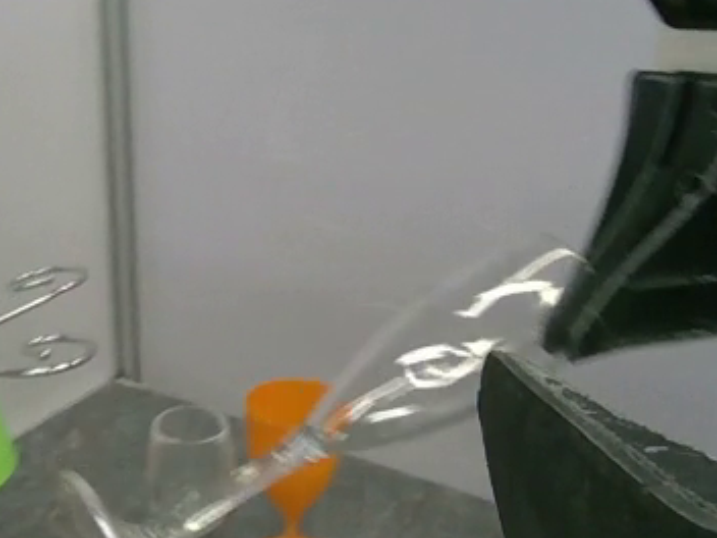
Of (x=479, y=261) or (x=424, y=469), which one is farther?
(x=424, y=469)

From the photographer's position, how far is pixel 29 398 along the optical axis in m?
0.99

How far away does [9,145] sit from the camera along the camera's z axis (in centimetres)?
89.6

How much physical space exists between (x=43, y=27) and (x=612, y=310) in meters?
0.76

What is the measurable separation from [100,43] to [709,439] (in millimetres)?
752

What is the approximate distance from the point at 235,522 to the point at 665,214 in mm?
594

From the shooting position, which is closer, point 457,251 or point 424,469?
point 457,251

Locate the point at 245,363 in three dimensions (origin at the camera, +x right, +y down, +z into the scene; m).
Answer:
(-0.139, 0.115, 1.059)

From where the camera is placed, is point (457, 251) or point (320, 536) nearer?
point (320, 536)

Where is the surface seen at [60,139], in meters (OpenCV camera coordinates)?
(-0.338, -0.147, 0.962)

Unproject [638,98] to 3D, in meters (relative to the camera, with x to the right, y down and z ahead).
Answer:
(0.113, -0.070, 0.380)

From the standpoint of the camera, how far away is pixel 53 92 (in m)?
0.94

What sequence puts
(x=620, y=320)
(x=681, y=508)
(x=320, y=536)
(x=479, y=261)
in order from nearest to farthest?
1. (x=681, y=508)
2. (x=620, y=320)
3. (x=320, y=536)
4. (x=479, y=261)

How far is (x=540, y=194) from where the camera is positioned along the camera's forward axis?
843 mm

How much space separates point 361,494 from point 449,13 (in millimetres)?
475

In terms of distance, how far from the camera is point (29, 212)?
93.9cm

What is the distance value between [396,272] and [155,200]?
0.32 meters

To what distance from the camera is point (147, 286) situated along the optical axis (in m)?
1.09

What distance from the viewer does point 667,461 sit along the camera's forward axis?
4.00 inches

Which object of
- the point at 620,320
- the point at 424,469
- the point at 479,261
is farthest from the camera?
the point at 424,469

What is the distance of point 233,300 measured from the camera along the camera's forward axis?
1.04 metres

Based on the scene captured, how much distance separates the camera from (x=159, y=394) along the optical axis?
1061mm

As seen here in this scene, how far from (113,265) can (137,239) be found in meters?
0.05
